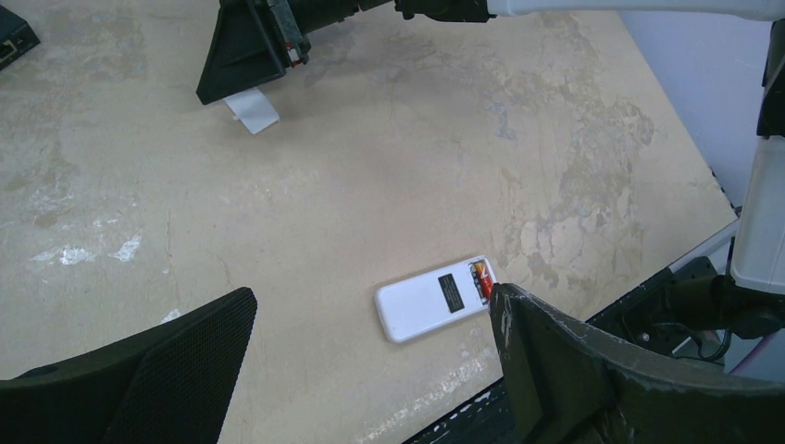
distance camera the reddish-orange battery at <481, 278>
About 41.6 centimeters.
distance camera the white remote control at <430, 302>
About 38.4 centimeters.
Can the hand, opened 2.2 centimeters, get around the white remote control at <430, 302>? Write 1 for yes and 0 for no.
0
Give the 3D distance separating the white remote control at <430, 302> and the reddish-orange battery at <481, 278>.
My estimate is 6.7 centimeters.
